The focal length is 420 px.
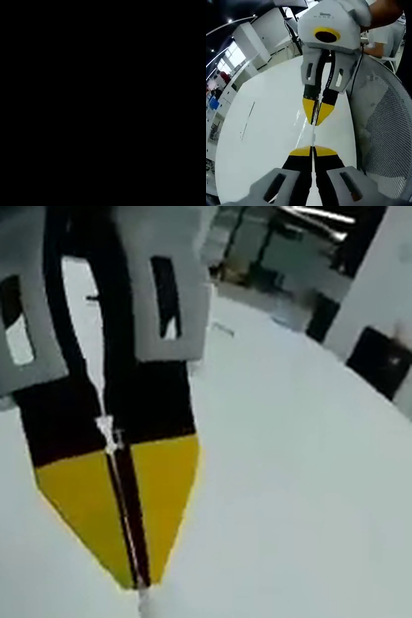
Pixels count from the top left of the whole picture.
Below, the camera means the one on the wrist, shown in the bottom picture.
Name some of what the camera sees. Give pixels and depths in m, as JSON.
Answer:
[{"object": "white tabletop", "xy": [369, 585], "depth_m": 0.435}]

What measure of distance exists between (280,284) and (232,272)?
80.4 centimetres

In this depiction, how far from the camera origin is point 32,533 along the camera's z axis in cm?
32.1

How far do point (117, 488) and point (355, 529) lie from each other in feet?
1.569

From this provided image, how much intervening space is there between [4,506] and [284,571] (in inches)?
11.09

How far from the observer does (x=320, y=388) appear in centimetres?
106.4

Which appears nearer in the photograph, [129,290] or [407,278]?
[129,290]

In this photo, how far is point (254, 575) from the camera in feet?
1.238

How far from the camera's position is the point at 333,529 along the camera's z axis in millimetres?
505

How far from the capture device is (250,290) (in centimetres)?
527.5

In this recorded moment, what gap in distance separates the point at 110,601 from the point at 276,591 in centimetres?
16.7

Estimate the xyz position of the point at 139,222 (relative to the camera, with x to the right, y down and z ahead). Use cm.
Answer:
(-1.9, -6.2, 12.4)

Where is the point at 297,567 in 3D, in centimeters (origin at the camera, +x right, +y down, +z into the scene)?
(10.0, 16.1, 41.3)

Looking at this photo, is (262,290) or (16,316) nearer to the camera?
(16,316)

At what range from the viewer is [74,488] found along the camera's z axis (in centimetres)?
12.6

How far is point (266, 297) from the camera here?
506.0cm

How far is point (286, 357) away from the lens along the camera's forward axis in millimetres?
1214
